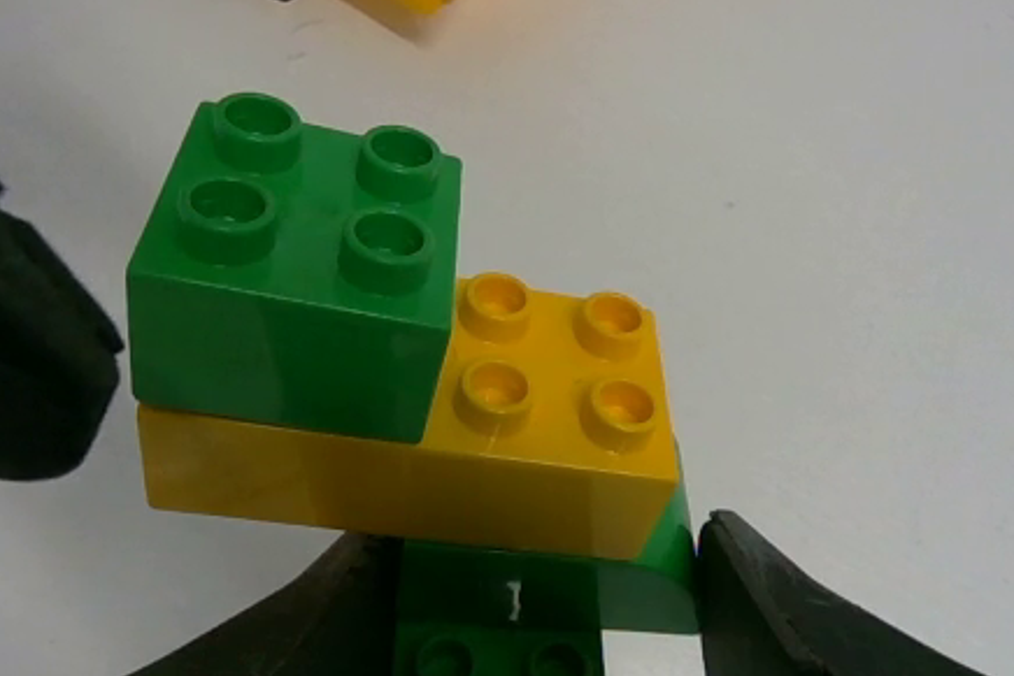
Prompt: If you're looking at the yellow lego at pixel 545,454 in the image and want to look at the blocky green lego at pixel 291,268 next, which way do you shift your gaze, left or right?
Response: left

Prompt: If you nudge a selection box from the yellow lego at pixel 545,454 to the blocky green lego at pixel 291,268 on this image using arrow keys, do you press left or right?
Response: left

